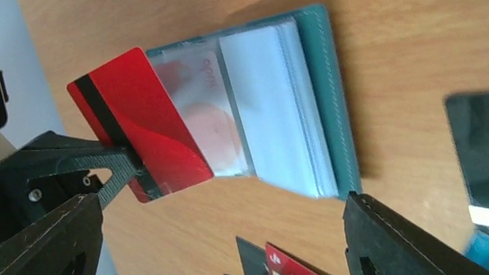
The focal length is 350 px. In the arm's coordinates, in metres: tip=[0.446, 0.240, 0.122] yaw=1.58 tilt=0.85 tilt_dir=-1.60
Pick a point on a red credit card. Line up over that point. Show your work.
Red credit card: pixel (121, 98)
Going straight down, the gripper lands at: (401, 97)
Error right in the image ≈ -0.111 m
Error up in the image ≈ -0.014 m
Image right, in the arm's axes = (cos(yaw), sin(yaw)) = (cos(1.58), sin(1.58)) = (-0.009, 1.000)
Image up, in the arm's axes = (-sin(yaw), cos(yaw)) = (-1.000, -0.009)
Move = error right × image right + error up × image up = -0.111 × (-0.009, 1.000) + (-0.014) × (-1.000, -0.009) = (0.015, -0.111) m
New position = tip + move = (0.446, 0.240) + (0.015, -0.111) = (0.461, 0.129) m
Length of the move = √(0.015² + (-0.111)²) = 0.112 m
Already lined up (within 0.02 m)? 0.112 ≥ 0.02, so no
